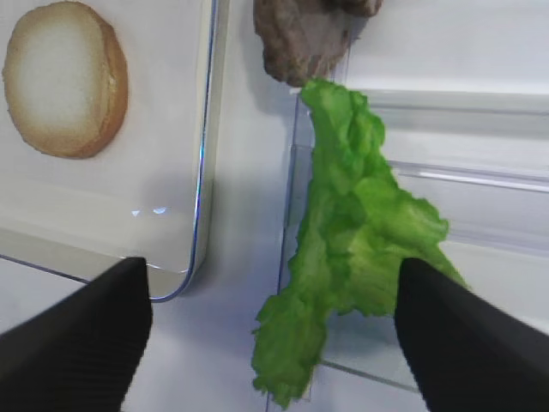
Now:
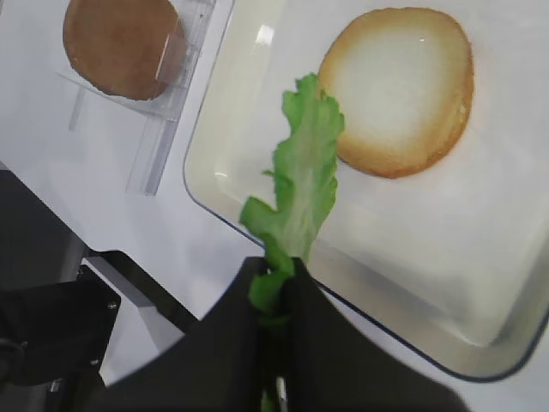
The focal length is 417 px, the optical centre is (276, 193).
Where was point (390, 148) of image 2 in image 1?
[72, 130]
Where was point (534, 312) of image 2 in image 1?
[208, 233]
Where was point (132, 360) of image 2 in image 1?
out of view
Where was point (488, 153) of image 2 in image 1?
[150, 114]
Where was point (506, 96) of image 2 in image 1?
[148, 63]
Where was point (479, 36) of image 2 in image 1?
[119, 17]
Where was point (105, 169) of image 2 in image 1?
out of view
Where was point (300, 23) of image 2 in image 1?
out of view
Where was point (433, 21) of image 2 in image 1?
[72, 11]
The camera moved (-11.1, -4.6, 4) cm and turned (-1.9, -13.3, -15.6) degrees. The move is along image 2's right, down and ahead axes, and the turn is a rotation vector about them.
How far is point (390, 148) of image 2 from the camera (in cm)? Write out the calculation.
Match in image 1: (72, 130)
Lens distortion: small
With the camera's turn undone = (72, 130) rotated by (1.9, 13.3, 15.6) degrees = (203, 85)
Shift in x = 203 - 390 = -187 px
Pixels from centre = 203 - 276 = -73 px
Depth = (focal length * move right - pixels from centre * move ahead) / shift = (417 * (-11.1) - (-73) * 4) / (-187) = (-4628.7 - (-292)) / (-187) = -4336.7 / (-187) = 23.2 cm
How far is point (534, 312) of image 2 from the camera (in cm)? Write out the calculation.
Match in image 1: (208, 233)
Lens distortion: small
With the camera's turn undone = (208, 233) rotated by (1.9, 13.3, 15.6) degrees = (298, 212)
Shift in x = 298 - 534 = -236 px
Pixels from centre = 298 - 276 = 22 px
Depth = (focal length * move right - pixels from centre * move ahead) / shift = (417 * (-11.1) - 22 * 4) / (-236) = (-4628.7 - 88) / (-236) = -4716.7 / (-236) = 20.0 cm
